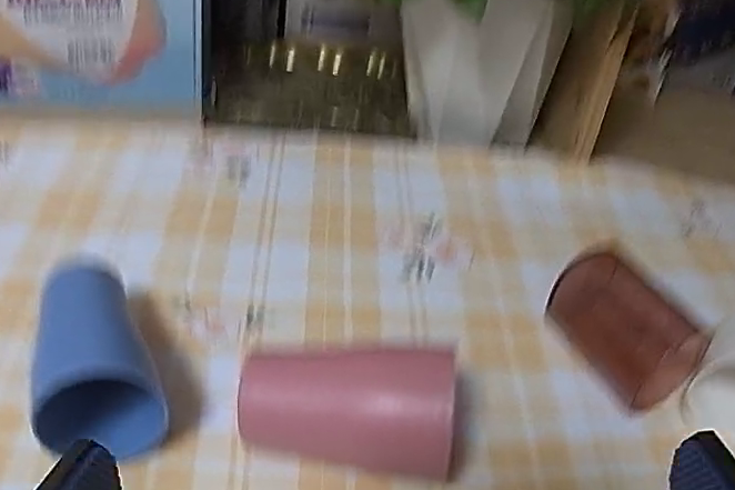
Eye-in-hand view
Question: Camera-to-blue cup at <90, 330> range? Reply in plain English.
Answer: About 12.4 inches from the camera.

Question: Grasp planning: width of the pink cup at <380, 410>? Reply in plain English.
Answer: Close to 2.3 inches.

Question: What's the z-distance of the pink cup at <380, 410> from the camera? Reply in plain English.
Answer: Somewhere near 12.2 inches.

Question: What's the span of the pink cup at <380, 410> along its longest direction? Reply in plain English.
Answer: 4.1 inches end to end.

